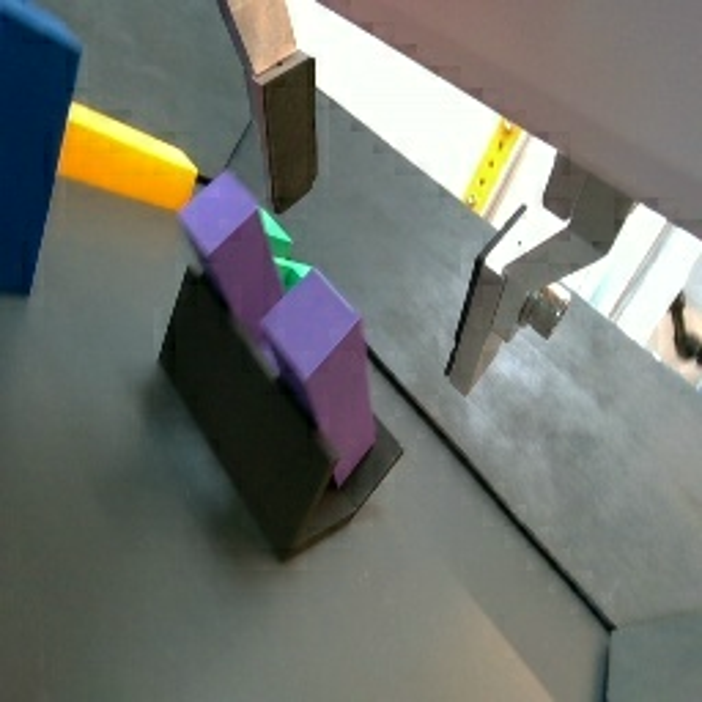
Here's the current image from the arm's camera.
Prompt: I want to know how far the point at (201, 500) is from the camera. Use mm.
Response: 196 mm

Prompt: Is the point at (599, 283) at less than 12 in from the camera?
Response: Nope

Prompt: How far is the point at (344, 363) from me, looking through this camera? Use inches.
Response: 7.0 in

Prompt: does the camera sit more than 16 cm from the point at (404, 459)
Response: Yep

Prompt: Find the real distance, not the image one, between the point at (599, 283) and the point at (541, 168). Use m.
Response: 0.131 m

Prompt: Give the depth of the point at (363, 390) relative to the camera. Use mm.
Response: 205 mm

